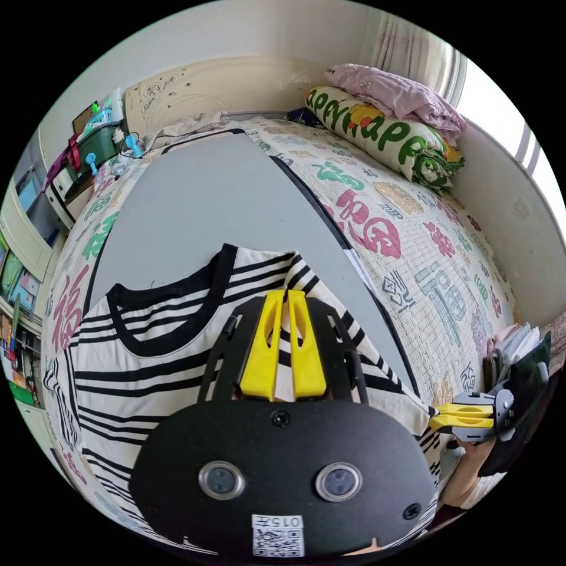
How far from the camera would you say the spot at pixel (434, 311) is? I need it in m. approx. 0.293 metres
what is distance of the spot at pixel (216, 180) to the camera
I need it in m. approx. 0.423 metres
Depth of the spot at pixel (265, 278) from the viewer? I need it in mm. approx. 270 millimetres
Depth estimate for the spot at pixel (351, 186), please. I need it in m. approx. 0.494 metres
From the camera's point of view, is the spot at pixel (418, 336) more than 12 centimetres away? yes
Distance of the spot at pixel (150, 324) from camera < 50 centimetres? yes
